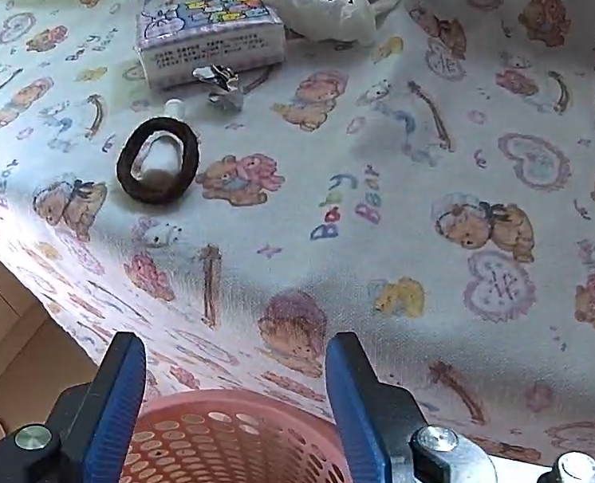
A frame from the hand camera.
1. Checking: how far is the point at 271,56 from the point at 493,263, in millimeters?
152
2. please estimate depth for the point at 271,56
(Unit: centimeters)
23.9
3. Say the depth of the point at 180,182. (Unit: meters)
0.183
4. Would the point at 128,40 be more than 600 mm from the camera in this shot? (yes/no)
No
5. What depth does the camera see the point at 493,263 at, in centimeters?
16.0
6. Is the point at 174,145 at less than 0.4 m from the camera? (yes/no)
Yes
